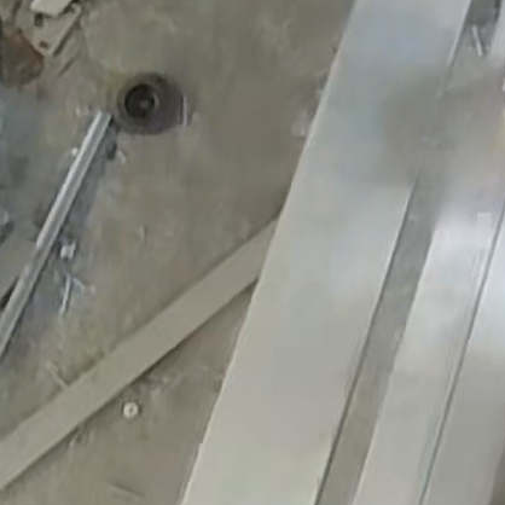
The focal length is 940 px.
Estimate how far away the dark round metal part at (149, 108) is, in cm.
142.8
